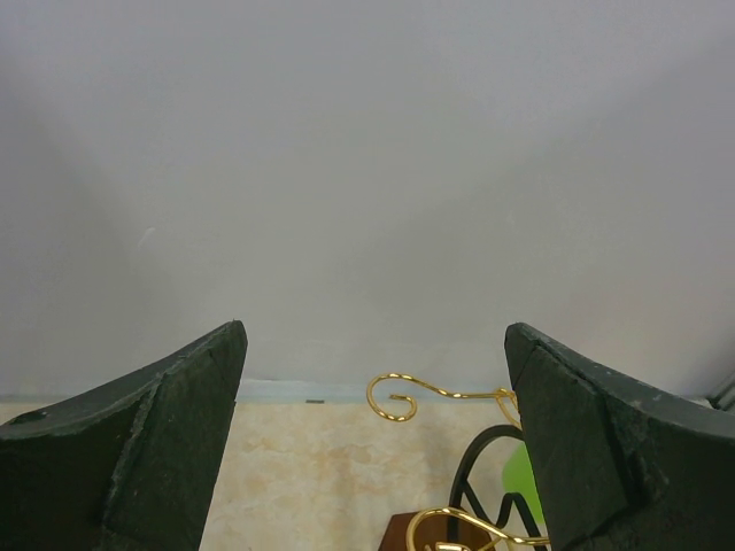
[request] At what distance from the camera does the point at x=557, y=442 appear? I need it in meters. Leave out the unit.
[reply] 0.107
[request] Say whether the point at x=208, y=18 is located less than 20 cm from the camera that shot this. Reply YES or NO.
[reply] NO
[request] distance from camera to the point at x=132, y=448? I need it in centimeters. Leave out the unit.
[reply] 8.2
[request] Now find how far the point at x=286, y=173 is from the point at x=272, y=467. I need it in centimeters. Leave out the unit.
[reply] 36.0
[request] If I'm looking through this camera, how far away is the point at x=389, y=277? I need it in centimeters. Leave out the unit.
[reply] 56.2
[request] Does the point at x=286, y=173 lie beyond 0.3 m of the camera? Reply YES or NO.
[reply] YES
